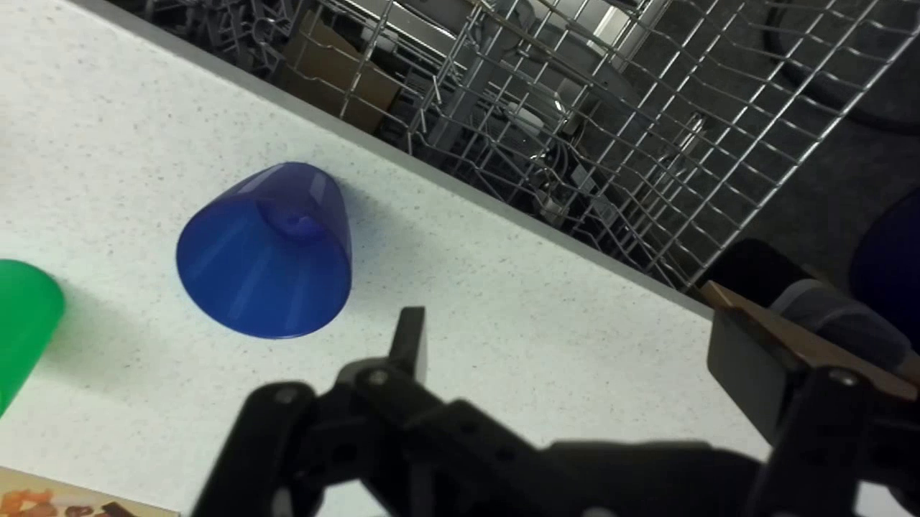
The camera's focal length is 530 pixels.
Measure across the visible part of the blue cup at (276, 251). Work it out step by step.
Physical span ≈ 7.6 cm
Opposite edges: (177, 268), (349, 239)
Span in pixels = √((349 − 177)² + (268 − 239)²) = 174 px
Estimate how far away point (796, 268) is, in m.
1.267
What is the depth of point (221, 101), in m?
0.276
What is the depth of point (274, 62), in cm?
41.3
